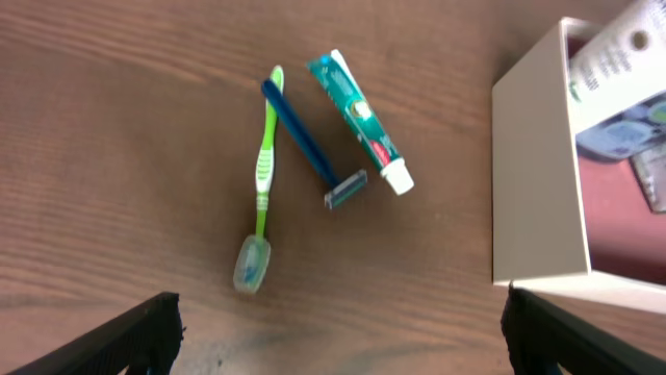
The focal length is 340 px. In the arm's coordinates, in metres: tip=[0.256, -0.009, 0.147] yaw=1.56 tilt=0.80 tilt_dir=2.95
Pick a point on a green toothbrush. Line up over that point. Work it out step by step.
Green toothbrush: pixel (255, 250)
Going straight down, the gripper lands at: (293, 304)
Offset right in the picture ≈ -0.029 m
Offset up in the picture ≈ 0.036 m
Picture right, in the arm's axes = (cos(yaw), sin(yaw)) = (cos(1.56), sin(1.56)) = (0.011, 1.000)
Picture up, in the arm's axes = (-sin(yaw), cos(yaw)) = (-1.000, 0.011)
Move = offset right × picture right + offset up × picture up = -0.029 × (0.011, 1.000) + 0.036 × (-1.000, 0.011) = (-0.036, -0.029) m
Goal = tip + move = (0.256, -0.009) + (-0.036, -0.029) = (0.220, -0.038) m
Length of the move = √((-0.036)² + (-0.029)²) = 0.046 m
Already lined up (within 0.02 m)? 0.046 ≥ 0.02, so no
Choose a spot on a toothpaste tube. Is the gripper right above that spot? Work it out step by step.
Toothpaste tube: pixel (329, 69)
Going straight down, the gripper lands at: (293, 304)
Offset right in the picture ≈ 0.021 m
Offset up in the picture ≈ 0.197 m
Picture right, in the arm's axes = (cos(yaw), sin(yaw)) = (cos(1.56), sin(1.56)) = (0.011, 1.000)
Picture up, in the arm's axes = (-sin(yaw), cos(yaw)) = (-1.000, 0.011)
Move = offset right × picture right + offset up × picture up = 0.021 × (0.011, 1.000) + 0.197 × (-1.000, 0.011) = (-0.197, 0.023) m
Goal = tip + move = (0.256, -0.009) + (-0.197, 0.023) = (0.059, 0.014) m
Length of the move = √((-0.197)² + 0.023²) = 0.198 m
Lined up (within 0.02 m)? 0.198 ≥ 0.02, so no
